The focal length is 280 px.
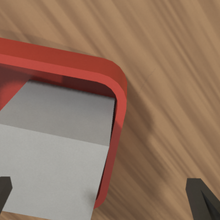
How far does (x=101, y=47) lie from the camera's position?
0.567ft

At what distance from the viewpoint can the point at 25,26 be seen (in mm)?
170

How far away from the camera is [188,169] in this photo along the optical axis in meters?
0.21

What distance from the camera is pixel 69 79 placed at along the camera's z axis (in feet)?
0.59

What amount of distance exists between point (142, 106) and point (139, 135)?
0.076ft

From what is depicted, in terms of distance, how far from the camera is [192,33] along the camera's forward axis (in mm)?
165

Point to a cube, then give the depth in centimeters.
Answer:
(51, 150), 13.7 centimeters

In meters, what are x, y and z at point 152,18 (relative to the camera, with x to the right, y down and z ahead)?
(0.025, -0.054, 0.163)

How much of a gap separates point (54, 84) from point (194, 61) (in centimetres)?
9.1

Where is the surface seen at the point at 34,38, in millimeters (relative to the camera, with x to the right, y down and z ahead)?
(-46, -44, 173)

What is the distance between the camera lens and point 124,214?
0.775ft

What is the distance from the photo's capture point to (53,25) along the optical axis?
169 mm

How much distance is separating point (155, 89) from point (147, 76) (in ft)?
0.03

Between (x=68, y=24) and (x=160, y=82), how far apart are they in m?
0.07

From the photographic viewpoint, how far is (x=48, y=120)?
143mm
